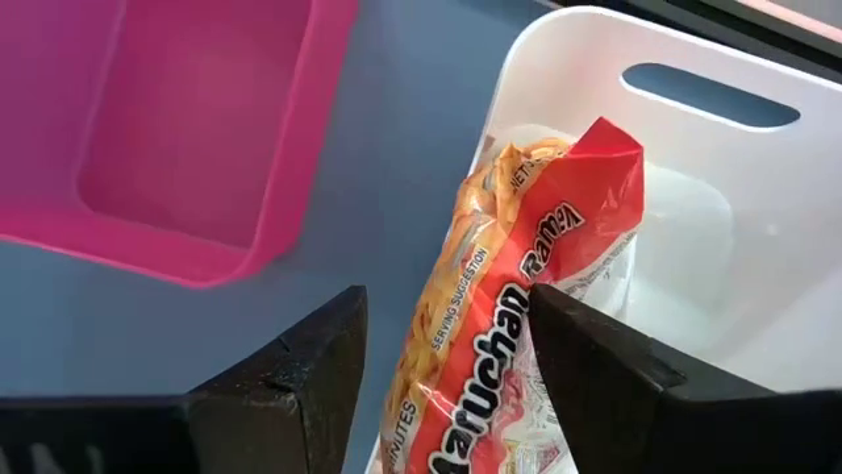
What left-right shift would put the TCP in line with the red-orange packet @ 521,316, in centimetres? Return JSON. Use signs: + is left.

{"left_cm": -1.4}

